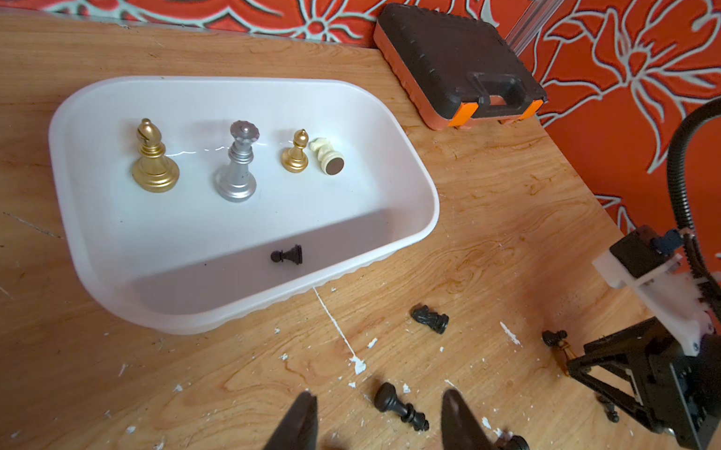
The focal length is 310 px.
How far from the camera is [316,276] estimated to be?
0.641 ft

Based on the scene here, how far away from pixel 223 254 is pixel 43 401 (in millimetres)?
115

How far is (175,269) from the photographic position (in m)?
0.227

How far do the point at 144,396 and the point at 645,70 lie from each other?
0.776 metres

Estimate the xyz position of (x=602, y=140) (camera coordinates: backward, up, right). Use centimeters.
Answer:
(-58.7, 15.4, 47.0)

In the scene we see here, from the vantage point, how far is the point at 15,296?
192 millimetres

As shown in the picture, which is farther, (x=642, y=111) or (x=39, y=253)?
(x=642, y=111)

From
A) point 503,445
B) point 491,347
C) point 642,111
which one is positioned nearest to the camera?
point 503,445

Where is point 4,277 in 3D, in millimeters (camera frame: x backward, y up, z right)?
(-194, -29, -205)

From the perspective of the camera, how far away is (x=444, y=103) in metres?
0.402

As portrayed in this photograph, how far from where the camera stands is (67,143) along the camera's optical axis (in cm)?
18.2

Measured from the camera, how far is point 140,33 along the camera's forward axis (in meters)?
0.317

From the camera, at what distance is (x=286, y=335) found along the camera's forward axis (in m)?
0.236

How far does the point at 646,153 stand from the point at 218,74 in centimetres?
68.8

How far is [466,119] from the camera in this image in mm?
438

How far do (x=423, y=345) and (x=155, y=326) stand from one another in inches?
7.95

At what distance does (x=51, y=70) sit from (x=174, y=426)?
273mm

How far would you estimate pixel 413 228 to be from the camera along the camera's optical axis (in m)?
0.279

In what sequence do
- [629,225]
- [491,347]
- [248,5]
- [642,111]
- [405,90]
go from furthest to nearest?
[629,225]
[642,111]
[405,90]
[248,5]
[491,347]

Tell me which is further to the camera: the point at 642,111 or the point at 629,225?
the point at 629,225

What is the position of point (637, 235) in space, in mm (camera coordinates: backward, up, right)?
(-268, -9, 248)

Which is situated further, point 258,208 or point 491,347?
point 491,347

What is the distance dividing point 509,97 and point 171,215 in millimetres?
501
